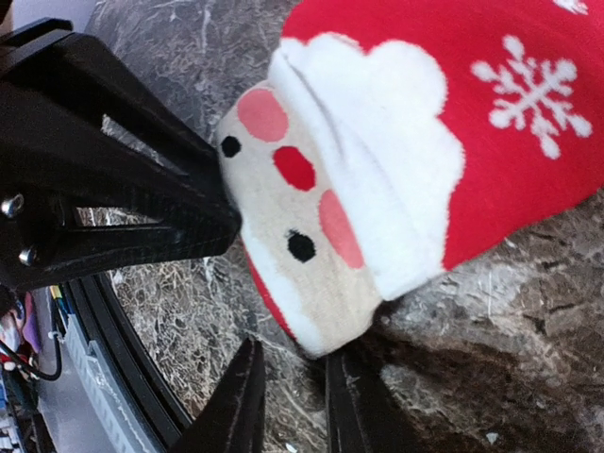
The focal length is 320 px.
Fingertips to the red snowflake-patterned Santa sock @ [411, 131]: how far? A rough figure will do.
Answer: It measures 6 cm.
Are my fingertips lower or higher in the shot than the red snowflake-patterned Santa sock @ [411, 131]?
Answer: In the shot, the fingertips appear lower than the red snowflake-patterned Santa sock @ [411, 131].
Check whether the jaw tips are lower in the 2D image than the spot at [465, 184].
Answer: Yes.
